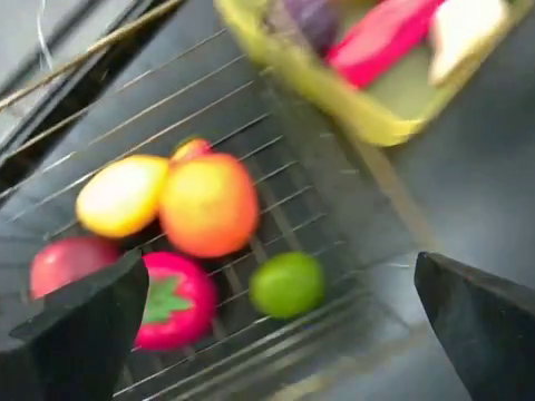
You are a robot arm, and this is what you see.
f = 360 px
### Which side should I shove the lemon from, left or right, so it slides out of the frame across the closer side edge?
right

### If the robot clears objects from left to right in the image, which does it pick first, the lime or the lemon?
the lemon

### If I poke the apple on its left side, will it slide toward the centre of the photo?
yes

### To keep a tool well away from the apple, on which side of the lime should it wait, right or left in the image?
right

